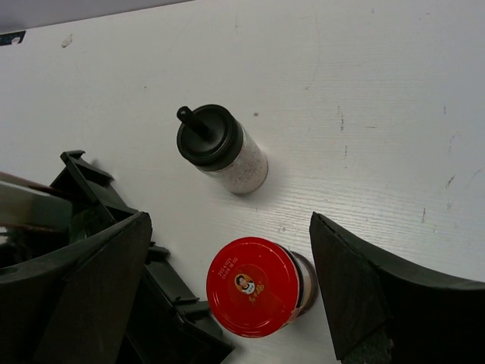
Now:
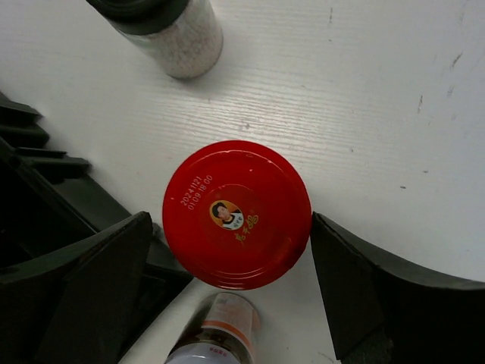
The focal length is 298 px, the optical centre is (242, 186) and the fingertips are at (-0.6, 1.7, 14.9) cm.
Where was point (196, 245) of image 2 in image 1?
[225, 303]
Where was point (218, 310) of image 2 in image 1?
out of view
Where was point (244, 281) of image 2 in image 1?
[258, 330]
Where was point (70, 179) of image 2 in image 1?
[154, 262]
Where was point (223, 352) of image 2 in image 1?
out of view
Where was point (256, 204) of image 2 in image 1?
[262, 278]
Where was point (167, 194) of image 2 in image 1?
[210, 268]
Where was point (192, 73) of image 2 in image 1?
[245, 191]
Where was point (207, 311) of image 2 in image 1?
out of view
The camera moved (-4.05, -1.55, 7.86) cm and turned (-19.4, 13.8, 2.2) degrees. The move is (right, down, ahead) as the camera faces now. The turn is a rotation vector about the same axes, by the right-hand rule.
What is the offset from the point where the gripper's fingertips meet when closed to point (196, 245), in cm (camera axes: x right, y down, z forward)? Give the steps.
Match in image 1: (225, 303)
Lens distortion: small
With the camera's turn undone = (225, 303) rotated by (19.4, -13.8, -2.2) degrees = (156, 201)
Shift in y = 201 − 245 = -44 px
Pixels from centre = 201 − 186 = 15 px
Depth = (focal length × move down − pixels from centre × move ahead) ÷ shift = (298 × (-1.55) − 15 × 7.86) ÷ (-44) = (-461.9 − 117.9) ÷ (-44) = -579.8 ÷ (-44) = 13.2 cm
Right of the camera = (x − centre x) × depth ÷ focal length = (196 − 242) × 13.2 ÷ 298 = -2.0 cm
Down from the camera = (y − centre y) × depth ÷ focal length = (245 − 186) × 13.2 ÷ 298 = 2.6 cm
From the fingertips = (right, down, depth) − fingertips = (-2.0, 2.6, 13.2) − (-0.6, 1.7, 14.9) = (-1.4, 0.9, -1.7) cm
Would closing now pinch that exact spot? yes
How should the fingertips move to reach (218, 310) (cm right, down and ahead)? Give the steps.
Match in image 1: out of view, so can't triangulate
Depth by eye ≈ 22.7 cm
Right of the camera = (x − centre x) × depth ÷ focal length = (218 − 242) × 22.7 ÷ 298 = -1.8 cm
Down from the camera = (y − centre y) × depth ÷ focal length = (310 − 186) × 22.7 ÷ 298 = 9.4 cm
From the fingertips = (right, down, depth) − fingertips = (-1.8, 9.4, 22.7) − (-0.6, 1.7, 14.9) = (-1.2, 7.7, 7.8) cm
Would closing now pinch that exact spot? no
